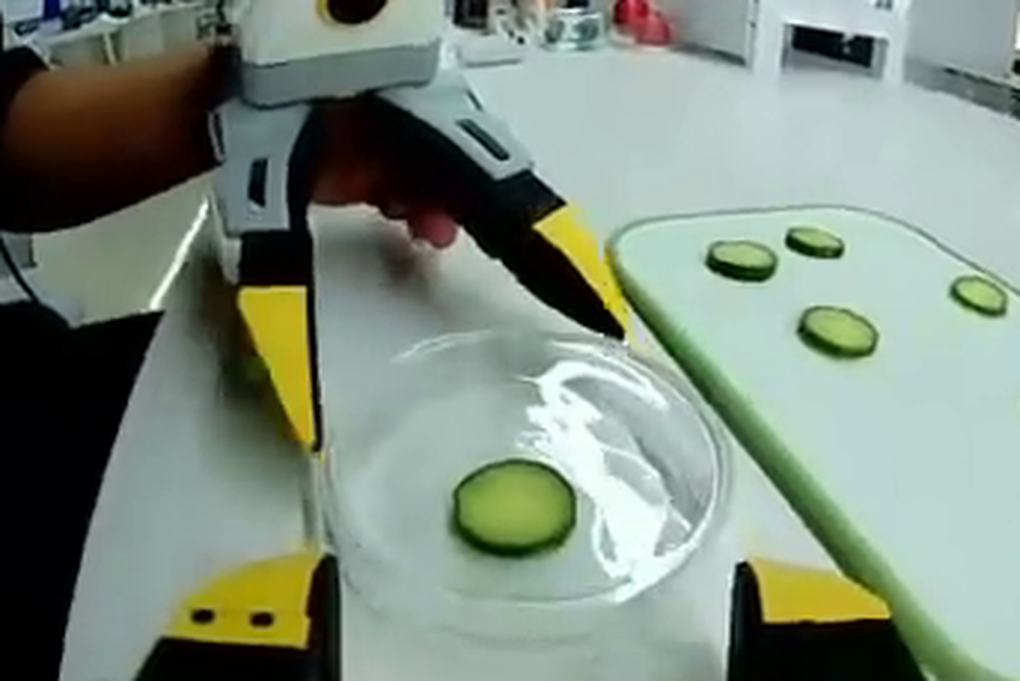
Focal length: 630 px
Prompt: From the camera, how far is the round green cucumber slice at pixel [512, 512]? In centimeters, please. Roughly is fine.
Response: 15 centimeters

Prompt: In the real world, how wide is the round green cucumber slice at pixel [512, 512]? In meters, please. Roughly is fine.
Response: 0.03 meters

